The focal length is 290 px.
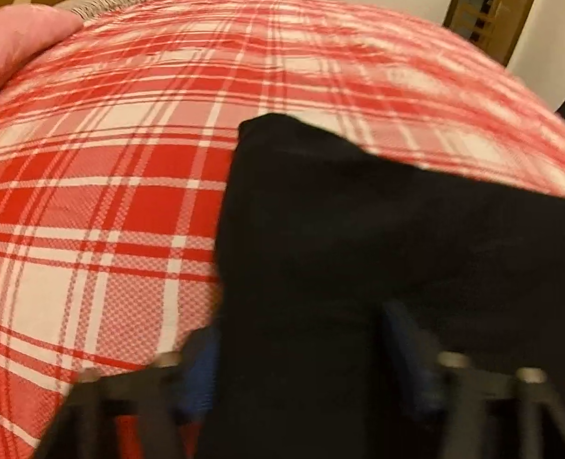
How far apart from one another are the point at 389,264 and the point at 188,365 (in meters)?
0.09

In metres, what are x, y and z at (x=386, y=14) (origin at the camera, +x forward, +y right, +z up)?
(0.856, 0.397, 0.877)

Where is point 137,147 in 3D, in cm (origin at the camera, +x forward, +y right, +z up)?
(17.7, -10.3, 5.7)

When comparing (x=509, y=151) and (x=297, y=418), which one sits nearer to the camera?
(x=297, y=418)

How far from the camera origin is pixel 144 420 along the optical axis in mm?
48

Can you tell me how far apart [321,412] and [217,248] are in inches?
3.25

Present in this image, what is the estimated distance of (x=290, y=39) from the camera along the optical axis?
1.278ft

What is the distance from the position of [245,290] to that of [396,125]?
0.21 m

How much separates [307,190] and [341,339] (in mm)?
68

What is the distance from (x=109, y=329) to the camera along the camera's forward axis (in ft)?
0.35

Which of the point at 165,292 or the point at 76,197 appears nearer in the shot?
the point at 165,292

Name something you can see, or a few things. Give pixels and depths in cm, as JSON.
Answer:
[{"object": "red plaid bedspread", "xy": [84, 203], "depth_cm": 14.4}]

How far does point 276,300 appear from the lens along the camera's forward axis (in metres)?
0.11

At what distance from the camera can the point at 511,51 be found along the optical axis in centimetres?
166.1

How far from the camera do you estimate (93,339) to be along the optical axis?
0.10 metres

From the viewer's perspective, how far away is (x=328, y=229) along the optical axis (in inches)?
4.74

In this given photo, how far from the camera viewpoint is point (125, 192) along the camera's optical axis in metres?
0.15

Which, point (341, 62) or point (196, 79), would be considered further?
point (341, 62)
